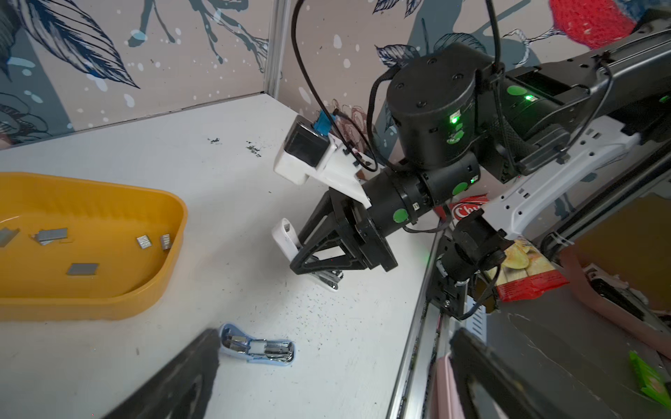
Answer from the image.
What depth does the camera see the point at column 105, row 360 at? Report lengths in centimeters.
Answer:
About 25.7 centimeters.
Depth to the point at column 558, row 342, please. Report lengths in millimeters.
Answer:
469 millimeters or so.
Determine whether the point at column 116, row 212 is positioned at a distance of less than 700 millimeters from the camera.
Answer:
yep
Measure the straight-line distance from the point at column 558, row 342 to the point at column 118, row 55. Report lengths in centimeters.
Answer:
105.3 centimeters or so.
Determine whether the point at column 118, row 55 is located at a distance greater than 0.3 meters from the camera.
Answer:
yep
